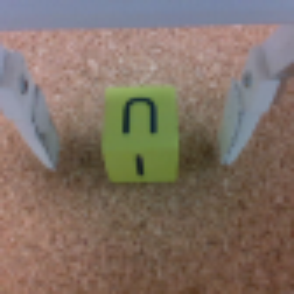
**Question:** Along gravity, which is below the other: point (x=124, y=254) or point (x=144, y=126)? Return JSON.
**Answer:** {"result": "point (x=124, y=254)"}

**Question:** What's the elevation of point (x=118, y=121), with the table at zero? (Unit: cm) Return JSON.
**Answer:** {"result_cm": 3.4}

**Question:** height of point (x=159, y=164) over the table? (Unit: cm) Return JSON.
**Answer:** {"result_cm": 1.9}

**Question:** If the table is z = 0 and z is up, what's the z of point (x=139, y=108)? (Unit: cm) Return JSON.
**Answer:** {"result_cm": 3.4}

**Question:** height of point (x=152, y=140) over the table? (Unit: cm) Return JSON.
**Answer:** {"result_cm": 3.4}

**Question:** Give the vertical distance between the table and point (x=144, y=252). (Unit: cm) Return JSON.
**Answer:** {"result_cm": 0.0}

